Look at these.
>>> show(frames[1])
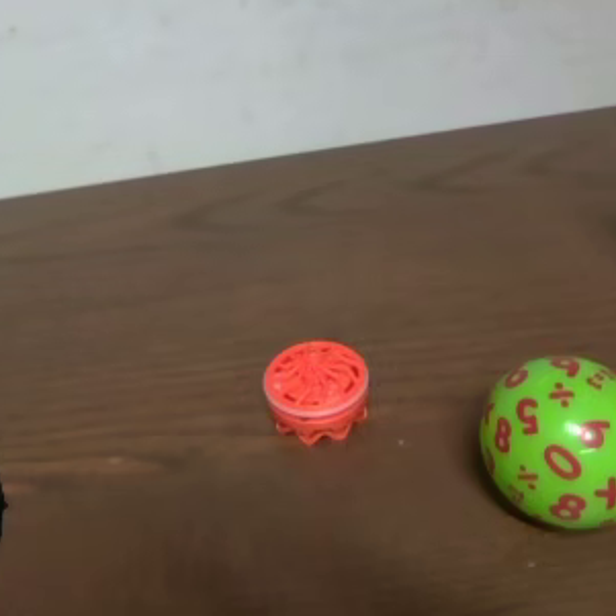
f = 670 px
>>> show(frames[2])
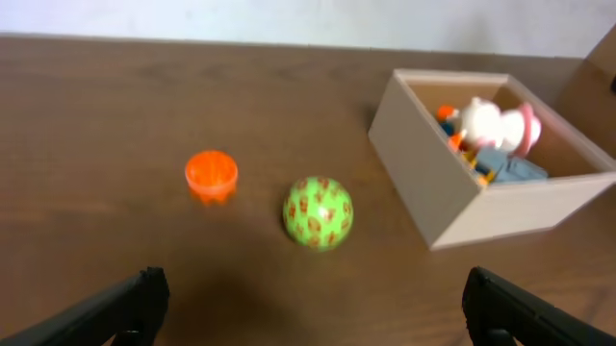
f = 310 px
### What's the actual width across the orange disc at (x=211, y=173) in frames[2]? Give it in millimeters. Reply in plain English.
Maybe 50 mm.

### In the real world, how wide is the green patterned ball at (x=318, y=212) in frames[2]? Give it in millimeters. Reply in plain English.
About 62 mm, judging by the image.

